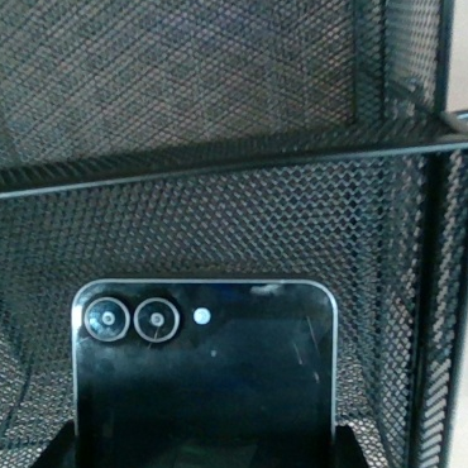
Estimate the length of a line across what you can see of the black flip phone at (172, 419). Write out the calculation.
Physical span ≈ 7.5 cm
Opposite edges: (76, 419), (333, 419)
Span in pixels = 333 − 76 = 257 px
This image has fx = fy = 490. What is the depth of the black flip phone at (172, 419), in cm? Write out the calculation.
Depth = focal length × physical span / span in pixels = 490 × 7.5 / 257 = 14.3 cm
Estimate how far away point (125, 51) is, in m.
0.25
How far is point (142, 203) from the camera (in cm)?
28.7
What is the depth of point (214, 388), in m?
0.14
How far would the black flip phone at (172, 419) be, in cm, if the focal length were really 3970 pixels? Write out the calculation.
Depth = focal length × physical span / span in pixels = 3970 × 7.5 / 257 = 115.9 cm
